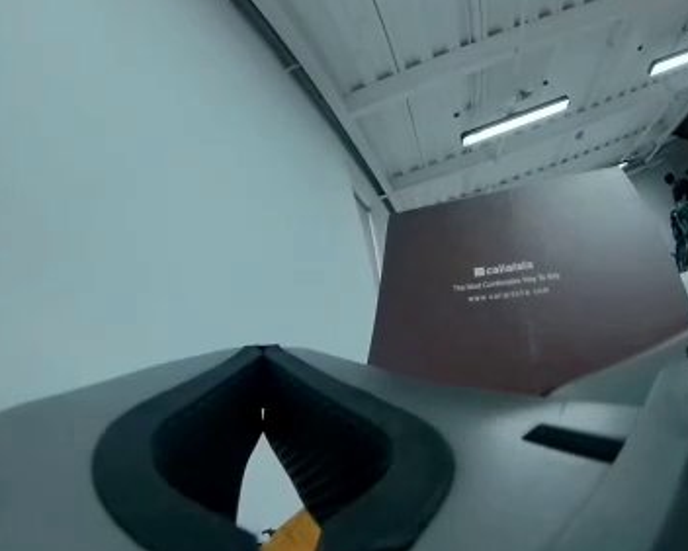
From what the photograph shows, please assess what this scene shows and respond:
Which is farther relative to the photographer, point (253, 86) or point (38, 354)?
point (253, 86)

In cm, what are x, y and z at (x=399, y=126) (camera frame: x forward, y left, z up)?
(273.1, -61.2, 143.7)

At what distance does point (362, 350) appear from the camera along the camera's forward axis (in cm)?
165.4

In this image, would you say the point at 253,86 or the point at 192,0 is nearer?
the point at 192,0

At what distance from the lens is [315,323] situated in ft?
3.77

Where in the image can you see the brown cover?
[536, 288]

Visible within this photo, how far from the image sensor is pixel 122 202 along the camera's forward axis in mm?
420

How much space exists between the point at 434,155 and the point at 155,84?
3.49 m

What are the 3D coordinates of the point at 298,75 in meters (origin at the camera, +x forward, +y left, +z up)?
(1.728, 0.259, 1.381)

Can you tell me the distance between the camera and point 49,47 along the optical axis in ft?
0.81

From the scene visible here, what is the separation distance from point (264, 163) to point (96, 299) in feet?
2.65

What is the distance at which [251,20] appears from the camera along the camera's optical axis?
1.21 metres

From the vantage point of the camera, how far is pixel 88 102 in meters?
0.34

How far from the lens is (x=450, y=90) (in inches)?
92.72

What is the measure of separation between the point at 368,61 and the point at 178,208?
2.00m

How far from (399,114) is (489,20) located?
1.12 m

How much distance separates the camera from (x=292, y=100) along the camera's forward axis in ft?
4.98

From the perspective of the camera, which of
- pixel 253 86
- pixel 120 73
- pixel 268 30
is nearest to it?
pixel 120 73
